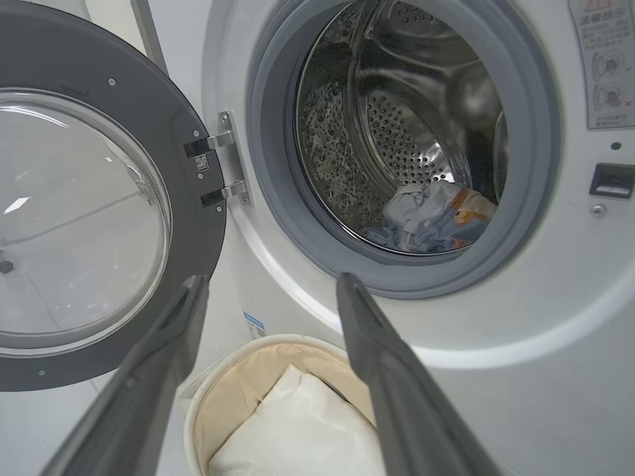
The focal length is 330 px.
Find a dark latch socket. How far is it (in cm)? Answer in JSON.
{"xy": [615, 180], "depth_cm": 18.5}
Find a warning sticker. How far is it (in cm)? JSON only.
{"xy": [604, 66], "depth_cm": 16.8}
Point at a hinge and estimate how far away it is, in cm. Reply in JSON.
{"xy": [233, 162], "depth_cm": 45.1}
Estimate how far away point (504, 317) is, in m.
0.278
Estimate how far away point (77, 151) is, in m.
0.351
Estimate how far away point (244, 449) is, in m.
0.445
